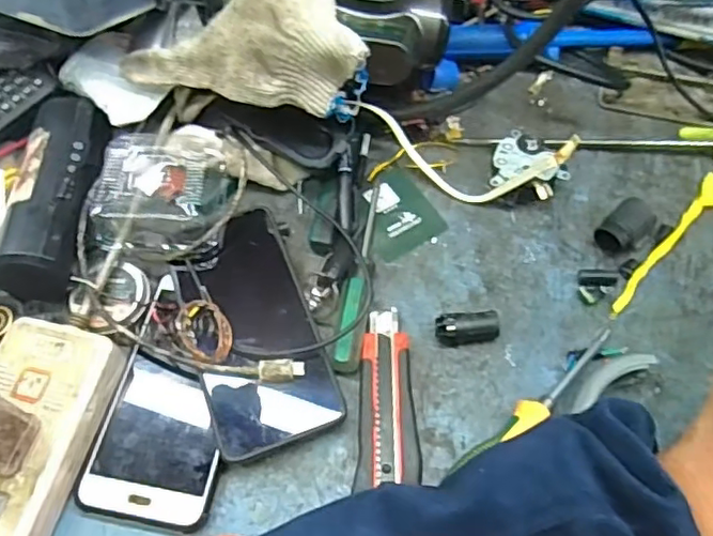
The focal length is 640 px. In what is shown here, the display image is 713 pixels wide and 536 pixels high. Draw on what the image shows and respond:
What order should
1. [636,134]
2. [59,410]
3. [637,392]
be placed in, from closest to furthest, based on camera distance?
[59,410] < [637,392] < [636,134]

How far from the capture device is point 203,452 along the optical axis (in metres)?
0.38

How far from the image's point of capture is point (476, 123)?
0.51 metres

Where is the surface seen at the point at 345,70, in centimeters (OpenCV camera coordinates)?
(-0.7, -13.0, 41.2)

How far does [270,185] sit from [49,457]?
229 mm

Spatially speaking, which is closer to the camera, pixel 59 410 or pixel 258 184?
pixel 59 410

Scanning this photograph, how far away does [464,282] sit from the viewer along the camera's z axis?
437 millimetres

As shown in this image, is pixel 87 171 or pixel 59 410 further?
pixel 87 171

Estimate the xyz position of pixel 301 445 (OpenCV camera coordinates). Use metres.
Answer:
(-0.033, 0.106, 0.386)

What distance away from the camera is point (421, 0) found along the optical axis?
0.43 meters

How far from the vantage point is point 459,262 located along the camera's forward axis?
1.463 feet

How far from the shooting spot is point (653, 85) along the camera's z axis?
1.695 feet

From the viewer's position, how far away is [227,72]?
41.3 cm

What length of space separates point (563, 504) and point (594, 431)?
0.121 feet

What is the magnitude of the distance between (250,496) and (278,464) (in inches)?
0.92

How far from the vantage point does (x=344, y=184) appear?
0.45 metres

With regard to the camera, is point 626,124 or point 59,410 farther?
point 626,124

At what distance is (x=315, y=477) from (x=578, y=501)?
182mm

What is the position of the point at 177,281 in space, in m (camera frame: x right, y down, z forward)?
(-0.118, 0.009, 0.421)

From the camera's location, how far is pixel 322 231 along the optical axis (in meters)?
0.44

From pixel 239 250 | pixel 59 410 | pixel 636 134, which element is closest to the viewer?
pixel 59 410

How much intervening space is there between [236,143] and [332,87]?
8.5 cm

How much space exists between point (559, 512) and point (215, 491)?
213mm
